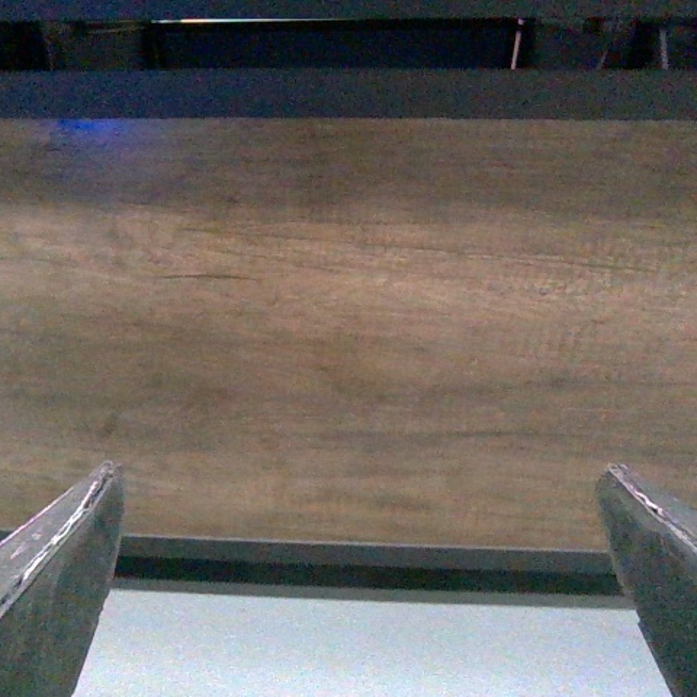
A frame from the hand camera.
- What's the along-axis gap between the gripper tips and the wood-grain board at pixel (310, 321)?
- Estimated 12.4 in.
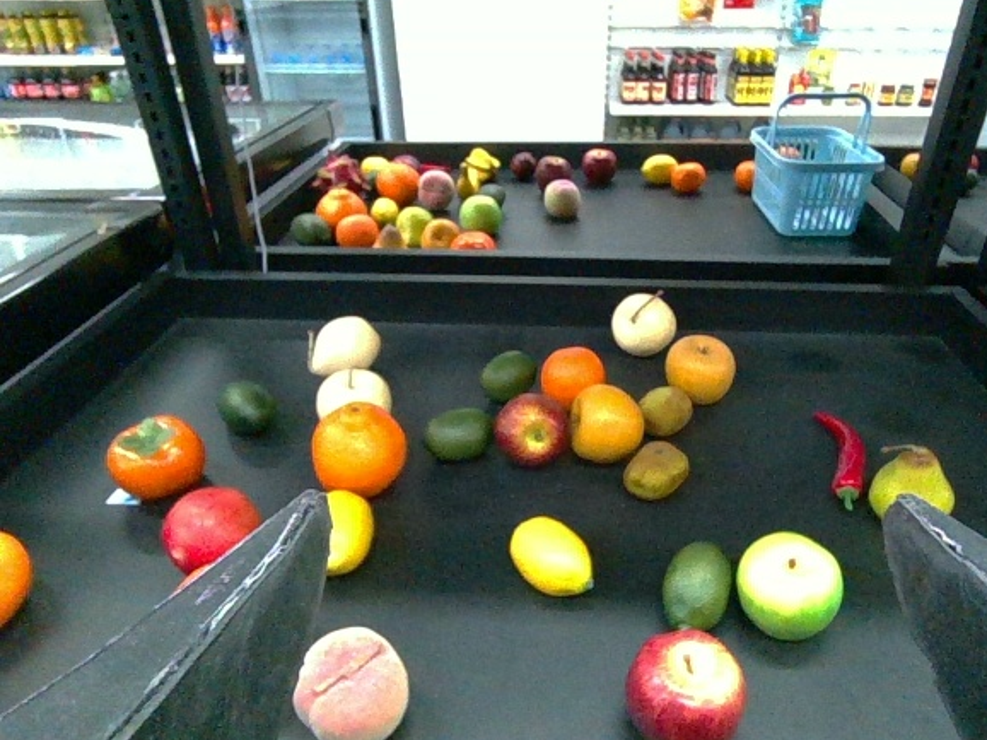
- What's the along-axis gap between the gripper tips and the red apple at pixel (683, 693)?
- Estimated 8.4 in.
